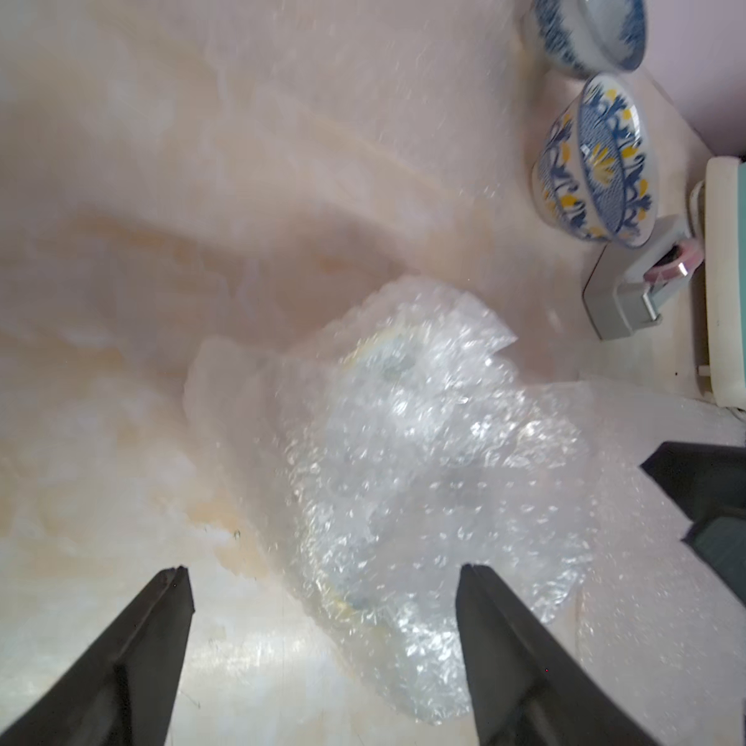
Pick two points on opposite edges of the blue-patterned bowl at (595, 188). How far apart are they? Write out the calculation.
Physical size ≈ 11.4 cm
Opposite edges: (586, 239), (613, 75)
Size in the image = √((613 − 586)² + (239 − 75)²) = 166 px
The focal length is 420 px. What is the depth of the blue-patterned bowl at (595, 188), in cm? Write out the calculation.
Depth = focal length × physical size ÷ size in the image = 420 × 11.4 ÷ 166 = 28.8 cm
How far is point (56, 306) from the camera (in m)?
0.158
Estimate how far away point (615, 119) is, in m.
0.322
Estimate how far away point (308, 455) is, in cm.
13.8
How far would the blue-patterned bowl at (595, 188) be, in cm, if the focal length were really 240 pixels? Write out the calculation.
Depth = focal length × physical size ÷ size in the image = 240 × 11.4 ÷ 166 = 16.5 cm
